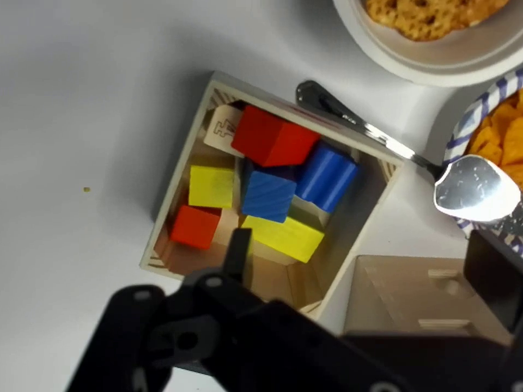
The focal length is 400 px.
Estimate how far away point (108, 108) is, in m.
0.28
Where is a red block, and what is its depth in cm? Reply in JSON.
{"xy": [275, 142], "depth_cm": 23.9}
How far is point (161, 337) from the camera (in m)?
0.11
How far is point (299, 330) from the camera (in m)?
0.09
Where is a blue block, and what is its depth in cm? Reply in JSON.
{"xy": [329, 170], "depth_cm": 27.9}
